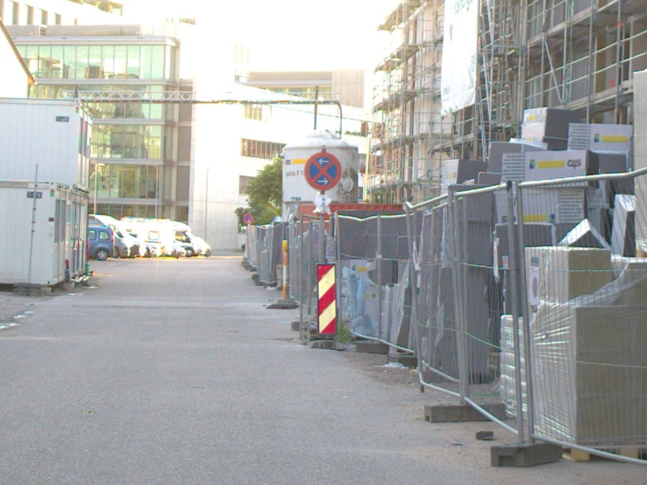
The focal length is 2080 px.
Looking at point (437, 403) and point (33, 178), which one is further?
point (33, 178)

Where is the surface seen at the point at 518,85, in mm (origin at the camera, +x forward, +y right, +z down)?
(58292, 5459, -4362)

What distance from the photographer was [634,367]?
1490cm

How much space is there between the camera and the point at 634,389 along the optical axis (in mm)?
14928

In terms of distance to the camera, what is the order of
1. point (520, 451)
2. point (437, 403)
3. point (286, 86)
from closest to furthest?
point (520, 451) < point (437, 403) < point (286, 86)

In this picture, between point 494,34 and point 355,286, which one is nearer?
point 355,286

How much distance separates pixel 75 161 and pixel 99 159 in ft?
2.45

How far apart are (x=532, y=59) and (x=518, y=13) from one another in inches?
128

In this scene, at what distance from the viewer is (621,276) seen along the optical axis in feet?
49.5

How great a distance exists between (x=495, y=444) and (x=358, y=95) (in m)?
58.9

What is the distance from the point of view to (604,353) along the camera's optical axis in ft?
48.8

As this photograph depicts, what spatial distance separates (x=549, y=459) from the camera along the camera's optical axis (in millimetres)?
14563

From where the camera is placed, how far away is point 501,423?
17658mm

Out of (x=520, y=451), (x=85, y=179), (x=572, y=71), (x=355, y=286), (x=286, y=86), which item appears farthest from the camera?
(x=286, y=86)

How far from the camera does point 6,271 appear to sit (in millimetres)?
56270

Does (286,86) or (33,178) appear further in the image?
(286,86)

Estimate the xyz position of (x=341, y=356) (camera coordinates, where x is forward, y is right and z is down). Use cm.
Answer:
(2750, 24, 150)

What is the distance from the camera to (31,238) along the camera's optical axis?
56.3 metres

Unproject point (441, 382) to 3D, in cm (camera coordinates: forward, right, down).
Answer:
(2158, 123, 144)

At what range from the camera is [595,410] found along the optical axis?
1483 centimetres

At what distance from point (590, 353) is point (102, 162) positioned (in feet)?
179

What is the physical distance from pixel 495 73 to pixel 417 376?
42102 mm

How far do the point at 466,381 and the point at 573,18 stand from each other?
37163 mm
